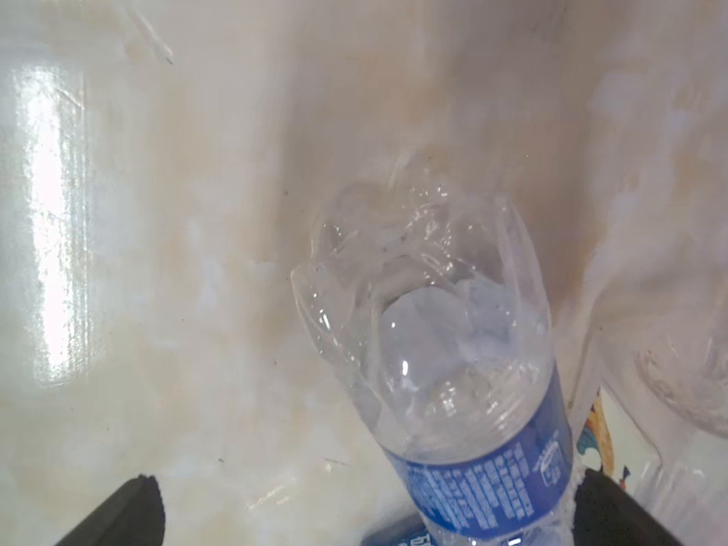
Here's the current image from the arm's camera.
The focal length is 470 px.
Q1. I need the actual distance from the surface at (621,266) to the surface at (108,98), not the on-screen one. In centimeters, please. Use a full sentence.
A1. As the crow flies, the surface at (621,266) to the surface at (108,98) is 17.5 cm.

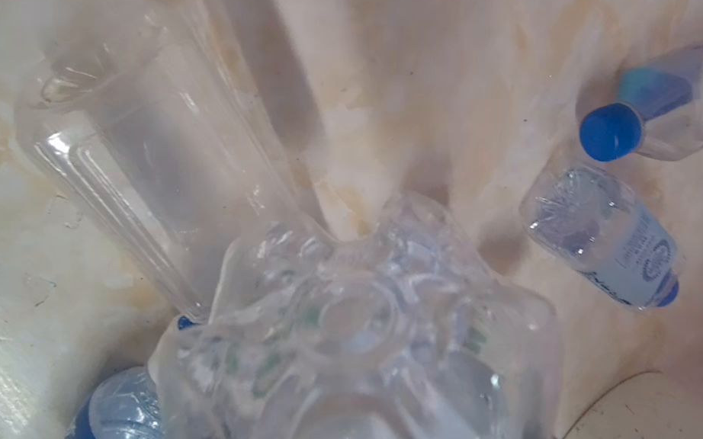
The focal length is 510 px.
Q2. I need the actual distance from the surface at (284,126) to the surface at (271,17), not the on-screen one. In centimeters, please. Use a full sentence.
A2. As the crow flies, the surface at (284,126) to the surface at (271,17) is 4.6 cm.

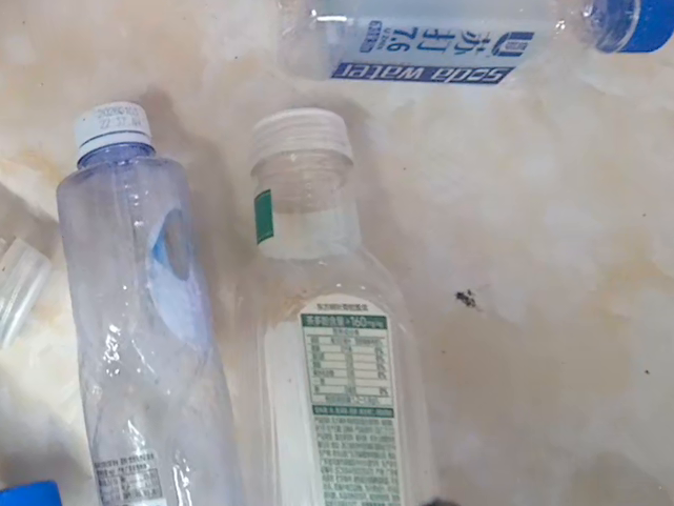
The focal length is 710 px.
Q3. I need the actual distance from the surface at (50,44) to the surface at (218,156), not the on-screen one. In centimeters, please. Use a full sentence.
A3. As the crow flies, the surface at (50,44) to the surface at (218,156) is 9.6 cm.

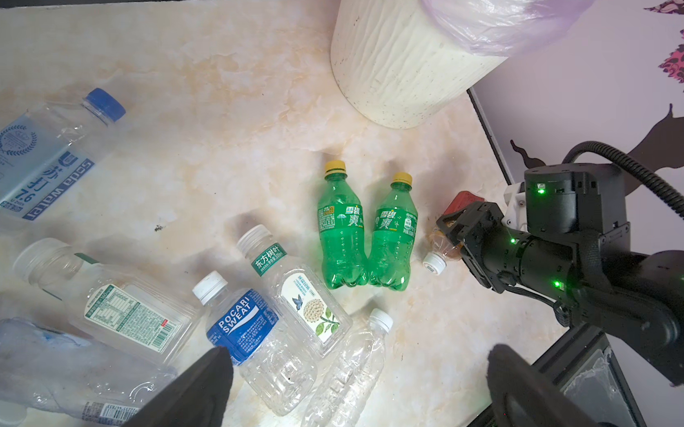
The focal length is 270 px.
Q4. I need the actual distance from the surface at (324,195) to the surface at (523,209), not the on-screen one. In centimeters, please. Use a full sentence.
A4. As the crow flies, the surface at (324,195) to the surface at (523,209) is 27.0 cm.

